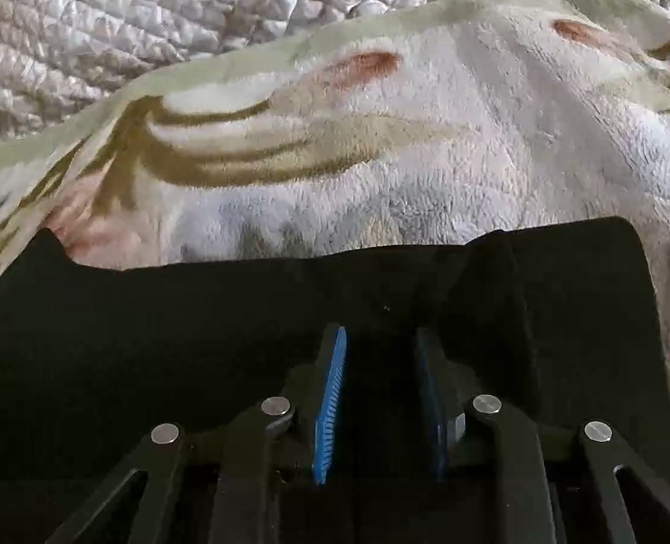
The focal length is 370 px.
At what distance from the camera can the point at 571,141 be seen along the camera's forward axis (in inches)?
6.23

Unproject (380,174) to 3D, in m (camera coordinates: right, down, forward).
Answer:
(0.022, -0.049, 0.180)

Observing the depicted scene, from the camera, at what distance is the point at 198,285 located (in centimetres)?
15.0

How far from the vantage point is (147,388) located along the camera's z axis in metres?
0.132

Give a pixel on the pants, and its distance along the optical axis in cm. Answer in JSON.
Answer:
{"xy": [140, 320], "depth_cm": 14.7}

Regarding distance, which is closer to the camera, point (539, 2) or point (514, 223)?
point (514, 223)

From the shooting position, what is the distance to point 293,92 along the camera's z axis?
0.244 metres

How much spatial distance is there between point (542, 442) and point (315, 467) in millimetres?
49

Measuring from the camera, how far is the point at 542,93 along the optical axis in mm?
178

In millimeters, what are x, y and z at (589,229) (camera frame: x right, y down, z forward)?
(88, -14, 106)

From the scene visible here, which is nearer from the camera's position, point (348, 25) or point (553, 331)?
point (553, 331)

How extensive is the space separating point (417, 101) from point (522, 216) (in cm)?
10.2

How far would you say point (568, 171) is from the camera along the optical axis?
15.3cm

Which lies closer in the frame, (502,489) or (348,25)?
(502,489)

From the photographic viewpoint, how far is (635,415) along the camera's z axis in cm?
8.0

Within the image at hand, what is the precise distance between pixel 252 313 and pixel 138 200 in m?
0.147

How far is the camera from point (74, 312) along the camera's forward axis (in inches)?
6.22

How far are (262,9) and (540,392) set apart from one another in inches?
15.81
